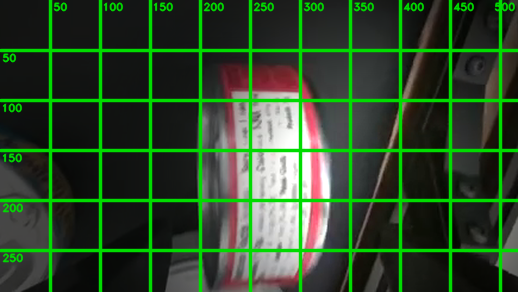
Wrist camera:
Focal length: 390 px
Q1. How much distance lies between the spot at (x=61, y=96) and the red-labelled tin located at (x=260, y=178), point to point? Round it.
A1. That's roughly 11 centimetres.

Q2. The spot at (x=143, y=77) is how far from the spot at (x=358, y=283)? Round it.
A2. Around 16 centimetres, point to point.

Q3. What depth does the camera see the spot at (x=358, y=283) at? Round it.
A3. Somewhere near 21 centimetres.

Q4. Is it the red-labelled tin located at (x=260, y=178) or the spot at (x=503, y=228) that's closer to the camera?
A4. I'd say the red-labelled tin located at (x=260, y=178).

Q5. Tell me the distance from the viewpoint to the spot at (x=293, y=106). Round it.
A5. It's 12 centimetres away.

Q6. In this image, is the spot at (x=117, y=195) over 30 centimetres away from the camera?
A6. no

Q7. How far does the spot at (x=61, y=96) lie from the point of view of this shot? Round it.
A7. Close to 17 centimetres.

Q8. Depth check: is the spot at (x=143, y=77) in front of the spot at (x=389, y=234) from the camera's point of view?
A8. no

